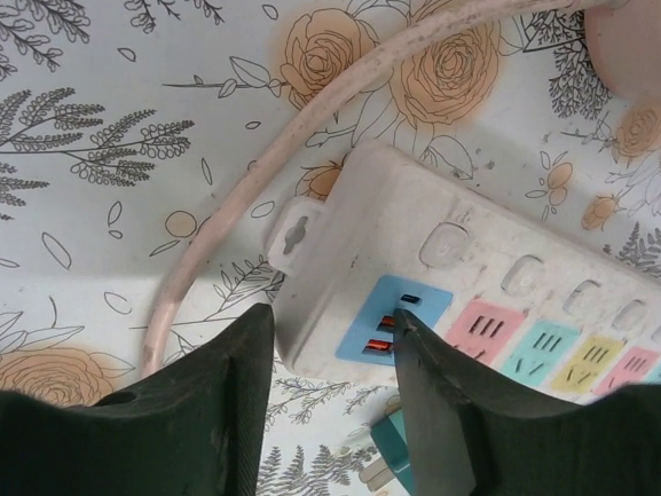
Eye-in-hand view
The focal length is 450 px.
Which is at a greater distance from the camera, pixel <94, 248> or pixel <511, 184>?
pixel <511, 184>

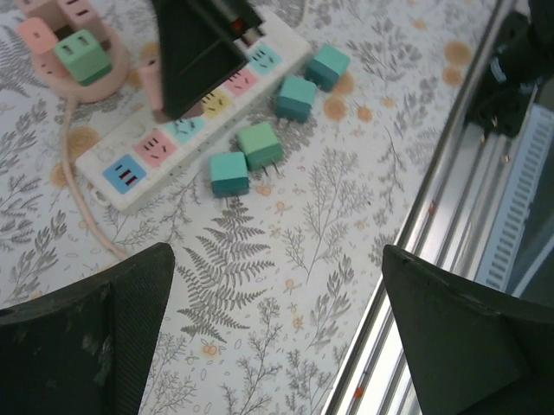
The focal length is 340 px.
Which is at a greater distance from the camera, pixel <168, 16> or pixel <486, 235>?
pixel <486, 235>

